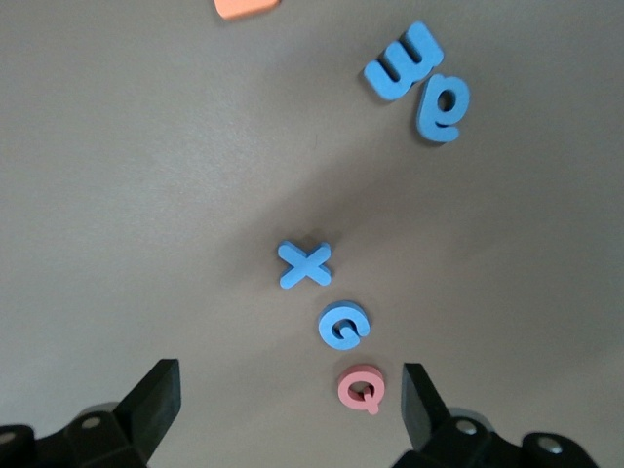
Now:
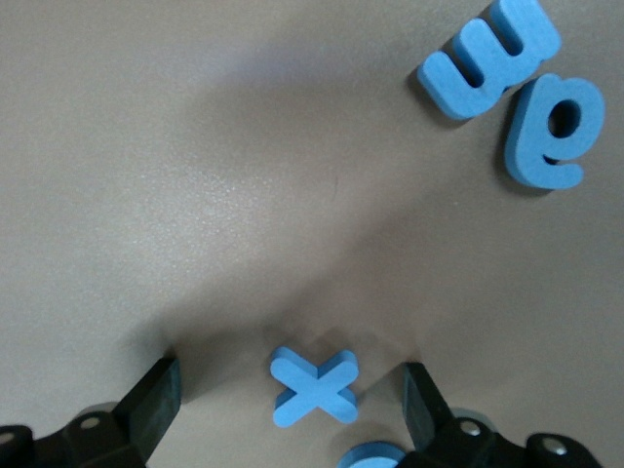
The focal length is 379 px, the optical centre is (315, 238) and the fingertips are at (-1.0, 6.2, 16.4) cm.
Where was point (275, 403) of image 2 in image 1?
[281, 274]
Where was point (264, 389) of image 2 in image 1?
[274, 266]
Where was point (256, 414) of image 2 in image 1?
[270, 283]
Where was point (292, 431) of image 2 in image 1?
[291, 291]
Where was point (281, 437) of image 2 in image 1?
[285, 297]
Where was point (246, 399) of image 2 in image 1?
[263, 273]
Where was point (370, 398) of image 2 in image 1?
[339, 271]
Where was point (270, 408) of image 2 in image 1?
[278, 277]
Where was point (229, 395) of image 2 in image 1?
[253, 270]
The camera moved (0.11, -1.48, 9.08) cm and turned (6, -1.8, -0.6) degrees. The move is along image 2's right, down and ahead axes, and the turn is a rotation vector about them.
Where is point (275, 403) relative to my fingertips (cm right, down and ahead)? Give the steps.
Same point in image 1: (281, 274)
Lens distortion: small
Corrected for the turn = (281, 274) rotated by (-6, 1.8, 0.6) degrees = (292, 314)
Parallax in y = 314 - 403 = -89 px
Pixels from centre = 314 - 238 = 76 px
Depth = (focal length × move down - pixels from centre × move ahead) / parallax = (379 × (-1.48) - 76 × 9.08) / (-89) = (-560.92 - 690.08) / (-89) = -1251 / (-89) = 14.1 cm
Right of the camera = (x - centre x) × depth / focal length = (275 - 315) × 14.1 / 379 = -1.5 cm
Down from the camera = (y - centre y) × depth / focal length = (403 - 238) × 14.1 / 379 = 6.1 cm
Offset = (right, down, depth) - fingertips = (-1.5, 6.1, 14.1) - (-1.0, 6.2, 16.4) = (-0.5, -0.1, -2.3) cm
Between the fingers? yes
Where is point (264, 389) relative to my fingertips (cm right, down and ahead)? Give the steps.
Same point in image 1: (274, 266)
Lens distortion: small
Corrected for the turn = (274, 266) rotated by (-6, 1.8, 0.6) degrees = (285, 306)
Parallax in y = 306 - 389 = -83 px
Pixels from centre = 306 - 238 = 68 px
Depth = (focal length × move down - pixels from centre × move ahead) / parallax = (379 × (-1.48) - 68 × 9.08) / (-83) = (-560.92 - 617.44) / (-83) = -1178.36 / (-83) = 14.2 cm
Right of the camera = (x - centre x) × depth / focal length = (264 - 315) × 14.2 / 379 = -1.9 cm
Down from the camera = (y - centre y) × depth / focal length = (389 - 238) × 14.2 / 379 = 5.7 cm
Offset = (right, down, depth) - fingertips = (-1.9, 5.7, 14.2) - (-1.0, 6.2, 16.4) = (-0.9, -0.5, -2.2) cm
Between the fingers? yes
